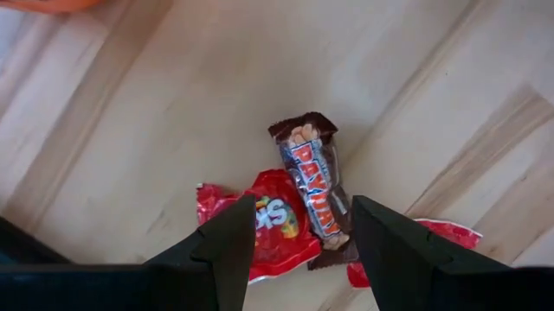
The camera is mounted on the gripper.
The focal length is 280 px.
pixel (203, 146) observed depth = 18 cm
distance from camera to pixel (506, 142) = 18 cm
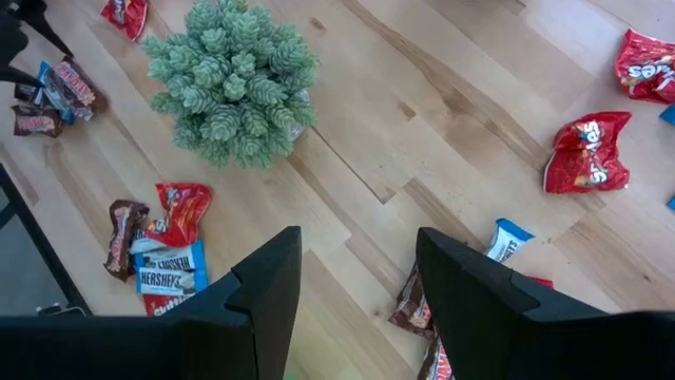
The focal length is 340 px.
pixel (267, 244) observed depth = 9 cm
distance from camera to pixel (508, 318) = 6 cm
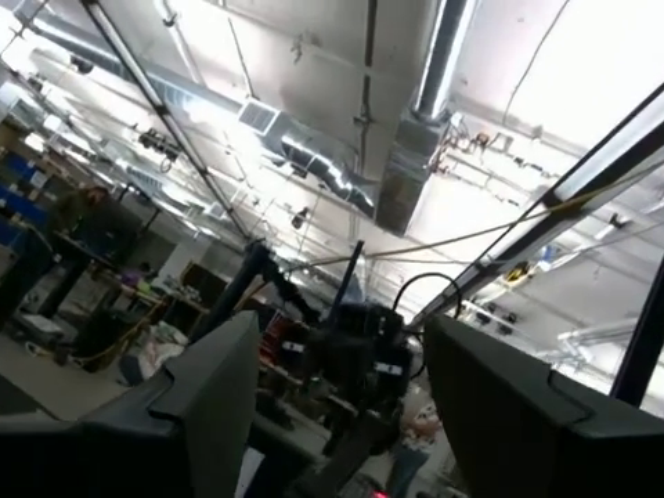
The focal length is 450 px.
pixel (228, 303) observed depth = 124 cm
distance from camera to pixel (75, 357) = 401 cm
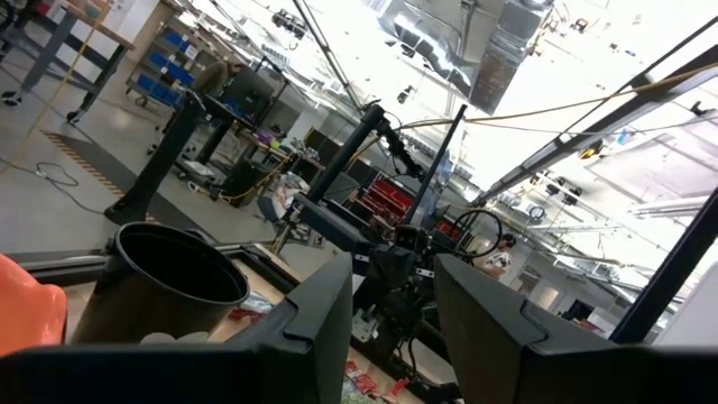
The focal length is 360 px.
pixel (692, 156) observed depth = 317 cm
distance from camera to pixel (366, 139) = 125 cm
